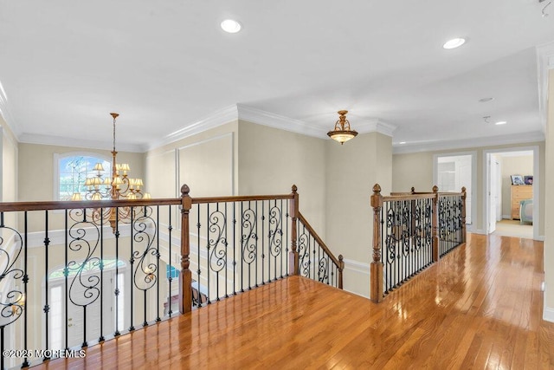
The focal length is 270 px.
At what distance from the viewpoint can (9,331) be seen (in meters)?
4.83

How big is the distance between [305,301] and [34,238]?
6.55 metres

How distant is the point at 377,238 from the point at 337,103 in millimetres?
2156

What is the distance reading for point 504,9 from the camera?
6.27 ft

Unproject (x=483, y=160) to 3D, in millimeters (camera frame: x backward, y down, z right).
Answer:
(-6766, -613, 5224)

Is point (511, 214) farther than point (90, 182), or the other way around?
point (511, 214)

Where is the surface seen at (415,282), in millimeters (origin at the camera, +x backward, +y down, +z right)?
(-3330, 1208, 1720)

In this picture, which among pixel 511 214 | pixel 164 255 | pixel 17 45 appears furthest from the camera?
pixel 511 214

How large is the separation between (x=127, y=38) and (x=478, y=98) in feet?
14.4

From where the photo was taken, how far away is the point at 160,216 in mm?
6867

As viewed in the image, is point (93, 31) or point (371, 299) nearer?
point (93, 31)

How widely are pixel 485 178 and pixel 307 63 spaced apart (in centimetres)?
643

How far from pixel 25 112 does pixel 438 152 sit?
9251mm

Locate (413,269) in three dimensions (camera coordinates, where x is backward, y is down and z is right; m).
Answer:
(-3.78, 1.20, 1.93)

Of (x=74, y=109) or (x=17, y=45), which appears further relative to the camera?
(x=74, y=109)

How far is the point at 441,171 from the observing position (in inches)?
330

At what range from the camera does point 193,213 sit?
5.23 metres

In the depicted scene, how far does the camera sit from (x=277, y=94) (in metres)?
3.66

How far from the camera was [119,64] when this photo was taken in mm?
2777

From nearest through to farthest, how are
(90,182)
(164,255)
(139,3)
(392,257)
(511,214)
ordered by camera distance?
(139,3) → (392,257) → (90,182) → (164,255) → (511,214)

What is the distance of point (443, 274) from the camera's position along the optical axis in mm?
3664

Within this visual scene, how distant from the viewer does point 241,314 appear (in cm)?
245

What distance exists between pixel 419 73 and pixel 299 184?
2862mm
